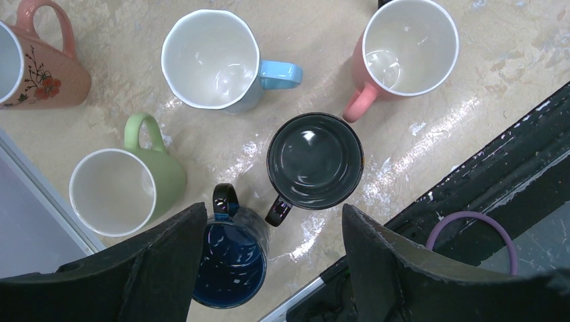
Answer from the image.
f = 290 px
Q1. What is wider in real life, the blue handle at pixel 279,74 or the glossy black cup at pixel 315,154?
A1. The glossy black cup.

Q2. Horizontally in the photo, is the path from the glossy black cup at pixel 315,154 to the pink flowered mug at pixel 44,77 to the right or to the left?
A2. Left.

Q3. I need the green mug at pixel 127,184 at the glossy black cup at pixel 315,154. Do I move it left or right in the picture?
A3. Right.

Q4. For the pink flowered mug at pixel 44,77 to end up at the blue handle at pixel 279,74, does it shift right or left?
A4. Right.

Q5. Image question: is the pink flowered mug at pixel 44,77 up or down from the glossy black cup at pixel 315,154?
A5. Up.

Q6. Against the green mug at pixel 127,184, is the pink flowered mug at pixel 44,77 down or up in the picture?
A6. Up.

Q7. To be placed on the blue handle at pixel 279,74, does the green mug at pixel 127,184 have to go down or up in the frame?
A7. Up.

